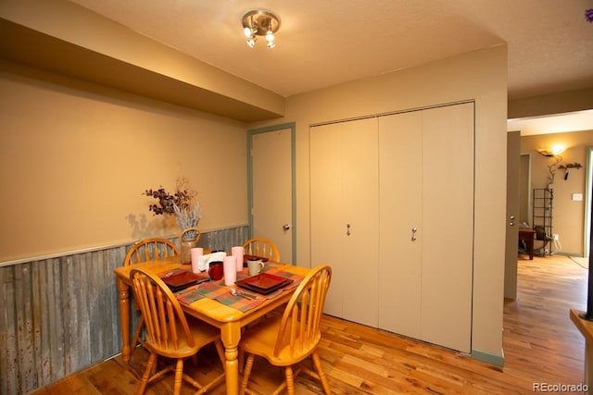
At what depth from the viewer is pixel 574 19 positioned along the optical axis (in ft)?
5.52

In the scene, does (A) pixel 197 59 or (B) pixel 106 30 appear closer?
(B) pixel 106 30

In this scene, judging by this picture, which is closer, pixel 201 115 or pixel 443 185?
pixel 443 185

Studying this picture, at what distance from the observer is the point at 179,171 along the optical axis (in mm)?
2625

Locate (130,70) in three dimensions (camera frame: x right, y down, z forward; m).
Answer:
(-1.20, -0.92, 1.88)

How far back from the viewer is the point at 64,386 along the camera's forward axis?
5.89 feet

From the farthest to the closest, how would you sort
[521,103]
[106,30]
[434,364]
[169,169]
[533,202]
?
1. [533,202]
2. [521,103]
3. [169,169]
4. [434,364]
5. [106,30]

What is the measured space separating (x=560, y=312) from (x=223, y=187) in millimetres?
4019

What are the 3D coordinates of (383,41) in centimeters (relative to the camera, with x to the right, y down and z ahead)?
(64, -115, 192)

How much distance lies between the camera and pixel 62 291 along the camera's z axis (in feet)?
6.16

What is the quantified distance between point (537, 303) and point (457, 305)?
1845 millimetres

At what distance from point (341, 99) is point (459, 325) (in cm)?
230

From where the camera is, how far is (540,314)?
2814 millimetres

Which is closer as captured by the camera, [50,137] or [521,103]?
[50,137]

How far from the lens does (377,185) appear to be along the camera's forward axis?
248cm

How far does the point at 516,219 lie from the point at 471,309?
1.73 m

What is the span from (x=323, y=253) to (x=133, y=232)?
1.84 m

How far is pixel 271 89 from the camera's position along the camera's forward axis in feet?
9.30

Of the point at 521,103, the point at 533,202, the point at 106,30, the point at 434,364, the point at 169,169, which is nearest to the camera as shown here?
the point at 106,30

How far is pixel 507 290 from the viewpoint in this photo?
10.6ft

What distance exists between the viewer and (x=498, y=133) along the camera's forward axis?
6.45ft

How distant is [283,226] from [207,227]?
875mm

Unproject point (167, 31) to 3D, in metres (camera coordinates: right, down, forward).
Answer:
(-0.90, -1.15, 1.81)
